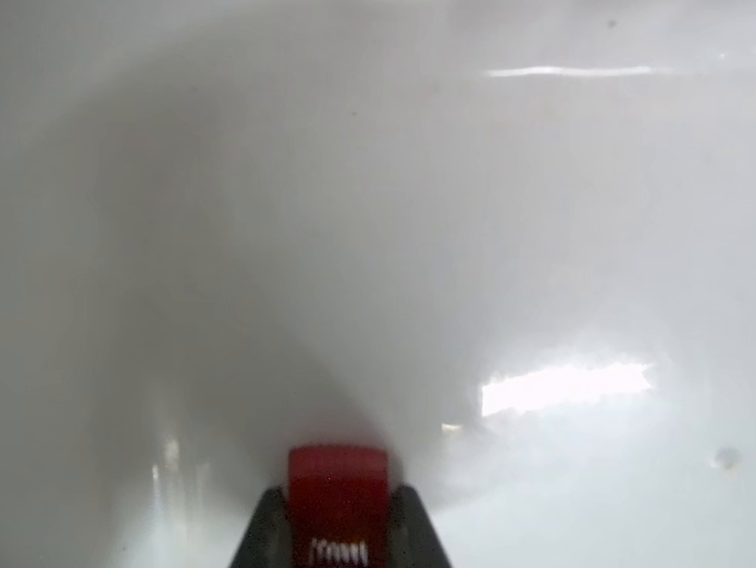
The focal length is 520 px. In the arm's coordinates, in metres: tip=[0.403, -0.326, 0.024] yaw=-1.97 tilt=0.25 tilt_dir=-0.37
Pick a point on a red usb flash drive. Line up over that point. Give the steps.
Red usb flash drive: pixel (338, 475)
Spot straight below the gripper: (354, 510)
Offset right in the picture ≈ -0.002 m
Offset up in the picture ≈ 0.007 m
Picture right, in the arm's axes = (cos(yaw), sin(yaw)) = (cos(-1.97), sin(-1.97)) = (-0.389, -0.921)
Picture up, in the arm's axes = (-sin(yaw), cos(yaw)) = (0.921, -0.389)
Move = offset right * picture right + offset up * picture up = -0.002 * (-0.389, -0.921) + 0.007 * (0.921, -0.389) = (0.007, -0.001) m
New position = tip + move = (0.403, -0.326) + (0.007, -0.001) = (0.410, -0.327) m
Distance to move = sqrt(0.007^2 + (-0.001)^2) = 0.007 m
Lined up before moving (within 0.02 m)? 0.007 < 0.02, so yes
